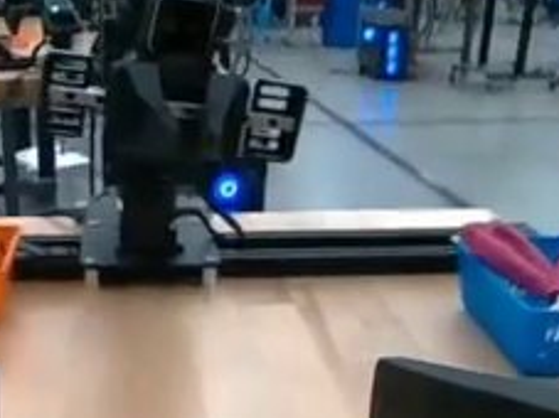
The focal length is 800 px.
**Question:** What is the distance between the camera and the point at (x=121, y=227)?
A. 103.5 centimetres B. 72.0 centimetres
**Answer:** B

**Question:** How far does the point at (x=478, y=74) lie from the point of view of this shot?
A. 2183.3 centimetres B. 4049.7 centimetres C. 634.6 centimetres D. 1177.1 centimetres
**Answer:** C

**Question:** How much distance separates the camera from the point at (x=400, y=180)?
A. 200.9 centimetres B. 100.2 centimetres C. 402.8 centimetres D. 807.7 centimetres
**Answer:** C

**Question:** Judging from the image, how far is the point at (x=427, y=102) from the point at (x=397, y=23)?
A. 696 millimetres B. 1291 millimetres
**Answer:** A

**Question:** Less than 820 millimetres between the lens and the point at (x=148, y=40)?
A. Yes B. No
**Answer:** A

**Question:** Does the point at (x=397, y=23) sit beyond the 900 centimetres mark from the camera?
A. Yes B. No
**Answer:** B

